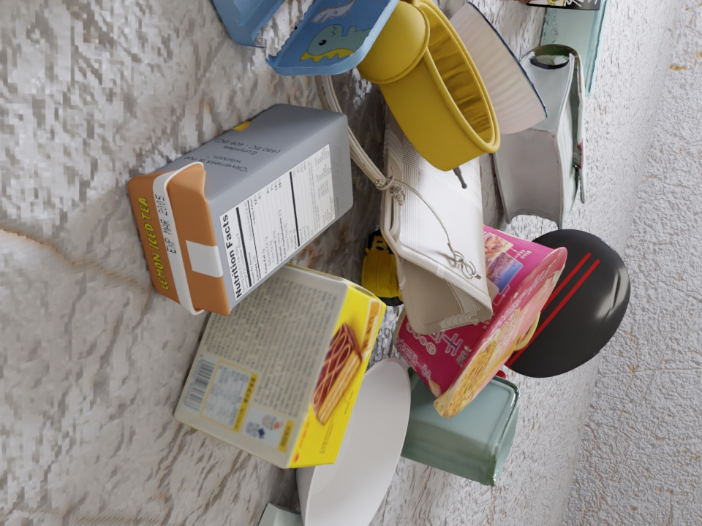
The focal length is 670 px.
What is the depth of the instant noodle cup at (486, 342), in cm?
59.3
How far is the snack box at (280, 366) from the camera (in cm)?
39.7
